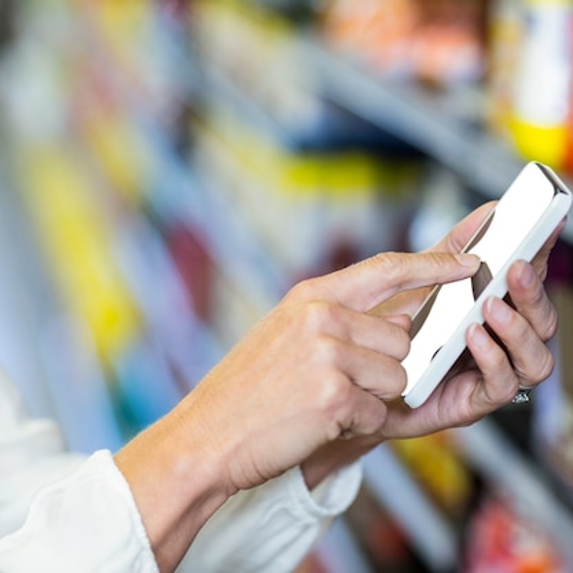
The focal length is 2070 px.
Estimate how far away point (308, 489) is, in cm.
104.8
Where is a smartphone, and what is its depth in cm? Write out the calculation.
Location: (491, 278)
Opposite edges: (403, 396), (554, 173)
Span in the image = √((554 - 403)² + (396 - 173)²) = 269 px
Actual span ≈ 12.0 cm
Distance = focal length × actual span / span in the image = 2070 × 12.0 / 269 = 92.3 cm
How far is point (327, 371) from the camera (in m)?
0.88
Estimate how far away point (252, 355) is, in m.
0.90
